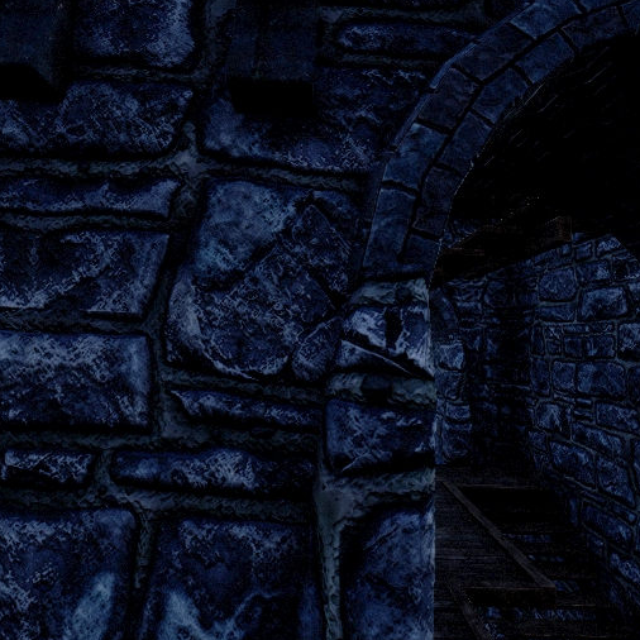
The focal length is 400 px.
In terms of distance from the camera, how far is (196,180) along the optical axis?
5.17 ft

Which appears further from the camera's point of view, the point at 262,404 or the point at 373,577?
the point at 262,404

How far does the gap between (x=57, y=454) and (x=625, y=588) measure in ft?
26.5

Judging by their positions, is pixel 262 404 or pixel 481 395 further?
pixel 481 395

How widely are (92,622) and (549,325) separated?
873cm

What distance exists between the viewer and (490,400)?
959 centimetres

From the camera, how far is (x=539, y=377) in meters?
8.60

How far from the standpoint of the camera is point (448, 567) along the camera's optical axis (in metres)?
5.15

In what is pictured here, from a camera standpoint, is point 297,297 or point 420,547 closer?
point 420,547

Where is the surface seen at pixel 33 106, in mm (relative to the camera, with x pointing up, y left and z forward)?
(860, 1150, 1571)

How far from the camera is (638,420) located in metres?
6.04

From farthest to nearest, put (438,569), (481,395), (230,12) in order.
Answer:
(481,395), (438,569), (230,12)

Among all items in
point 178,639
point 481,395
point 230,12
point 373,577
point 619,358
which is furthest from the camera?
point 481,395

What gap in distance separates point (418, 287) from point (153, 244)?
1027 millimetres

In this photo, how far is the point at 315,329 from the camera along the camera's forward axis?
5.12ft

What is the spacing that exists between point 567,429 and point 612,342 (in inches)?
80.1

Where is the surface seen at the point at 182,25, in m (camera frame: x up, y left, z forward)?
(1.23, 0.57, 1.60)

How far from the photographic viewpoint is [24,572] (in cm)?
150

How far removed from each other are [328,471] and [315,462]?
0.15 metres

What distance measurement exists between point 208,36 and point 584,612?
9653 mm

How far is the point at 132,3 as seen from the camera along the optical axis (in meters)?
1.60

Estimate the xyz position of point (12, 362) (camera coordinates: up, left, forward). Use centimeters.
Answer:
(-15, 114, 153)

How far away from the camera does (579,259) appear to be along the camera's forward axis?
7301 millimetres
